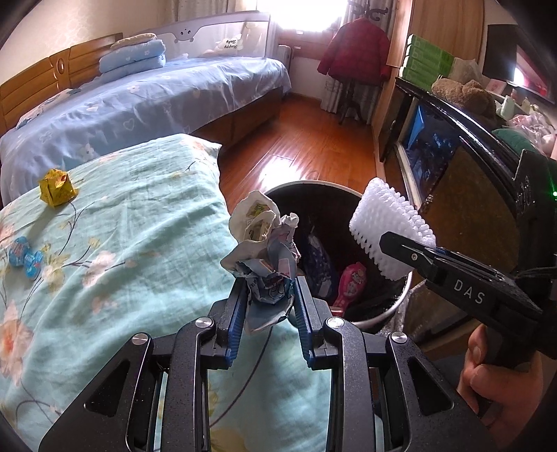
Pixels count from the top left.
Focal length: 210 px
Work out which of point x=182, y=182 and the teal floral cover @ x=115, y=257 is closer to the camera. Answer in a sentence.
Between the teal floral cover @ x=115, y=257 and point x=182, y=182, the nearer to the camera turns out to be the teal floral cover @ x=115, y=257.
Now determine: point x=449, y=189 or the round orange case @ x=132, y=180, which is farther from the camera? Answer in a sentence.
I can't answer that: there isn't a round orange case in the photo.
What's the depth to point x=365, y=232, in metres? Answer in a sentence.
Judging by eye, point x=365, y=232 is 0.177 meters from the camera.
